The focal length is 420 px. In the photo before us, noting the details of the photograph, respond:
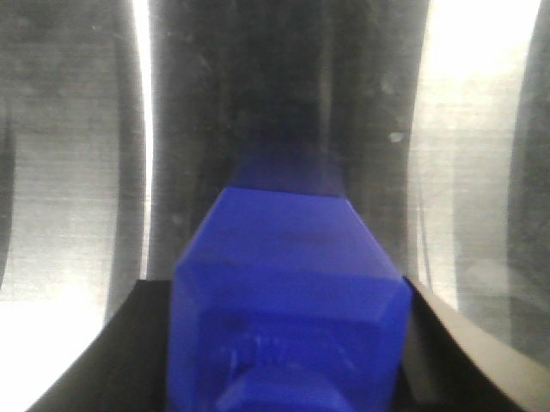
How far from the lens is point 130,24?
138mm

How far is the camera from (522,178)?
14.4 centimetres

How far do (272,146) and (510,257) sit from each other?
0.296 feet

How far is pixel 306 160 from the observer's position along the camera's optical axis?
143 mm

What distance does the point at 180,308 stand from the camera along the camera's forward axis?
72 millimetres

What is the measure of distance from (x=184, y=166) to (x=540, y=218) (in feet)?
0.402

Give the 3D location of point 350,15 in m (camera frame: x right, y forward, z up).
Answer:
(0.024, 0.134, 0.056)

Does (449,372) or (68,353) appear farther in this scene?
(68,353)

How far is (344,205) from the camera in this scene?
136mm

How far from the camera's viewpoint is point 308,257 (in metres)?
0.084

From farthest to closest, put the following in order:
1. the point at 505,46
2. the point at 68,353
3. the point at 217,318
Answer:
1. the point at 68,353
2. the point at 505,46
3. the point at 217,318

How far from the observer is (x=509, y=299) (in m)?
0.150

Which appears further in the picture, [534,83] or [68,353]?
[68,353]

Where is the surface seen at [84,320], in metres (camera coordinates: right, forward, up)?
(-0.069, 0.157, -0.047)

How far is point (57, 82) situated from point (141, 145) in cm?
3.4

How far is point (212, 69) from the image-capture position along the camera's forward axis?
0.139m

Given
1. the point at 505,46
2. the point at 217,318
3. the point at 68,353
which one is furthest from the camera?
the point at 68,353

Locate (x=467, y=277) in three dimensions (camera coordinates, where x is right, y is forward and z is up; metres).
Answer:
(0.067, 0.149, -0.030)

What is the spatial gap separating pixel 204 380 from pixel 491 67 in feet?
0.415

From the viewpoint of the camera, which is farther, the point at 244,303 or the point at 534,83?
the point at 534,83

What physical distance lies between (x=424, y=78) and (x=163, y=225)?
3.96 inches

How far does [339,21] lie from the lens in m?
0.135

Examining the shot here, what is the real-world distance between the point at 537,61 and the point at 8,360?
0.212m
